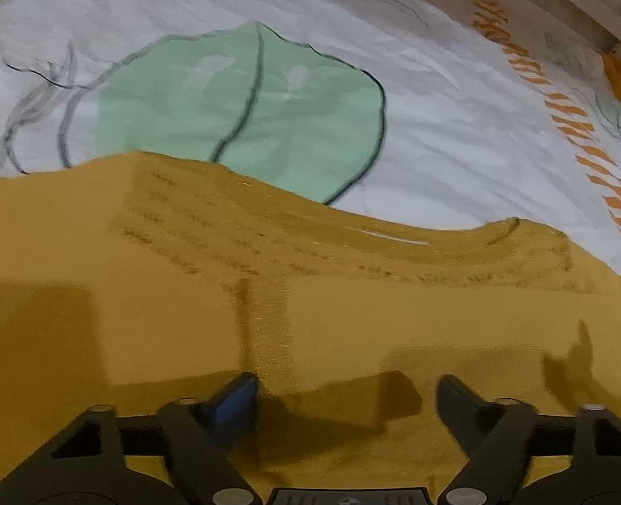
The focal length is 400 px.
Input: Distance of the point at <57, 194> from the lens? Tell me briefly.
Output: 169 mm or so.
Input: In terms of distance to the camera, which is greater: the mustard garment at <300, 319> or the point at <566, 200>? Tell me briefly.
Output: The point at <566, 200> lies farther out.
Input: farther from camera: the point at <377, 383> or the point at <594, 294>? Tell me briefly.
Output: The point at <594, 294> lies farther out.
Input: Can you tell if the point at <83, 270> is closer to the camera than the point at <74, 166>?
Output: yes
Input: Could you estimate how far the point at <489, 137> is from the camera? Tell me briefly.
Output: The depth is 301 mm.
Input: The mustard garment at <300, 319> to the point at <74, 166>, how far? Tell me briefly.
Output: They're about 153 mm apart.
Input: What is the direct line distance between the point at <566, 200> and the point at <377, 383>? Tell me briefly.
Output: 250 mm or so.
